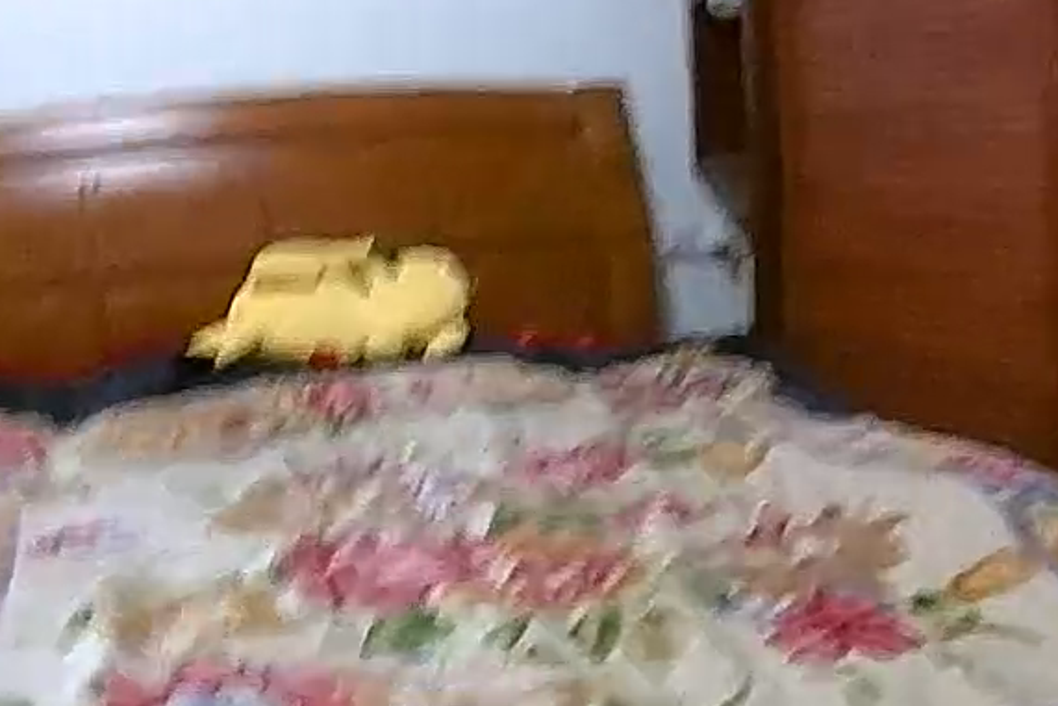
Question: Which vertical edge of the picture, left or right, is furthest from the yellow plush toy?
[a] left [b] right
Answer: [b]

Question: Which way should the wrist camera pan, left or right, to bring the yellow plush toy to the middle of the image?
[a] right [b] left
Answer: [b]

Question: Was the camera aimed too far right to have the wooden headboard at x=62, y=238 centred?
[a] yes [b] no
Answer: [a]

